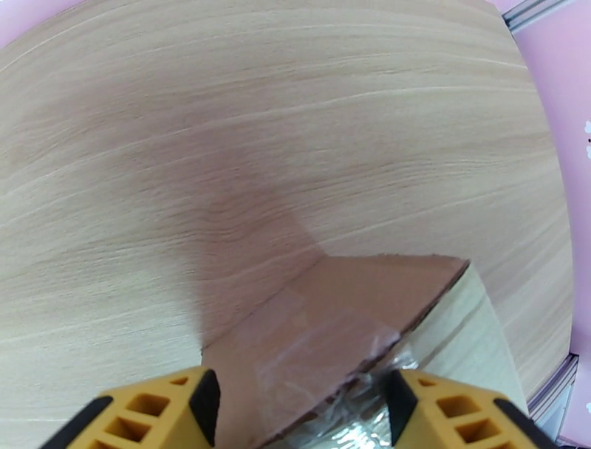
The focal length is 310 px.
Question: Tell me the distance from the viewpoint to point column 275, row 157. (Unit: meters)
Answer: The camera is 0.245 m from point column 275, row 157.

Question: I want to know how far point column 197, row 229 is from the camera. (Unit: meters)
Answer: Point column 197, row 229 sits about 0.228 m away.

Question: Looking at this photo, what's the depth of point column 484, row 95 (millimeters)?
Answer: Depth: 320 mm.

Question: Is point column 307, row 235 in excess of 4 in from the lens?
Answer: yes

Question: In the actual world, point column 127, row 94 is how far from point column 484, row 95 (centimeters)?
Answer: Estimated: 40.8 cm.

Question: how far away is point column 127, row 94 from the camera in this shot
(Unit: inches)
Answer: Looks like 8.4 in.

